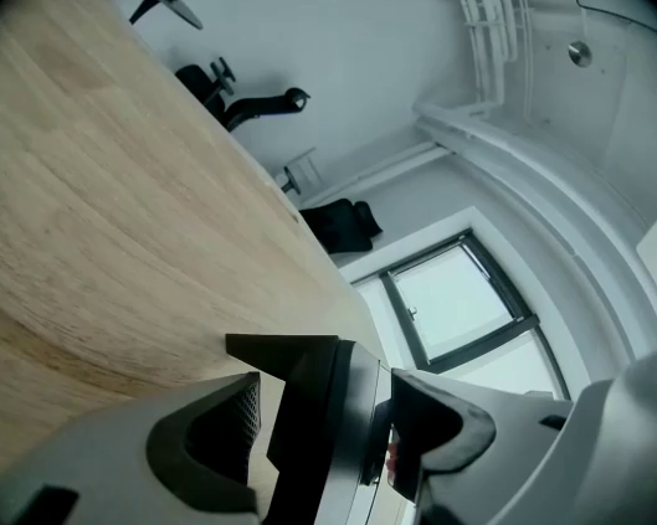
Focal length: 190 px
Please report the distance between the lens and point 371,165. Give it in inches. Roughly is fine.
75 in.

What distance is point 195,345 from the camera at? Give it in inches. Roughly is fine.
4 in.

is point 419,256 more distant from the lens than point 186,227
Yes.

So how much further back is point 357,112 than point 206,349, then? Give it in inches. Roughly is fine.
61 in.

What is the depth value of point 492,360? Give it in inches. Roughly is fine.
40 in.

how far point 371,165 from point 492,360
Give it in inches. Roughly is fine.
82 in.

how far between point 206,349 and point 419,256
Give it in inches. Roughly is fine.
71 in.

Can you estimate how far point 186,227 is from point 357,112? Give it in inches. Roughly is fine.
86 in.

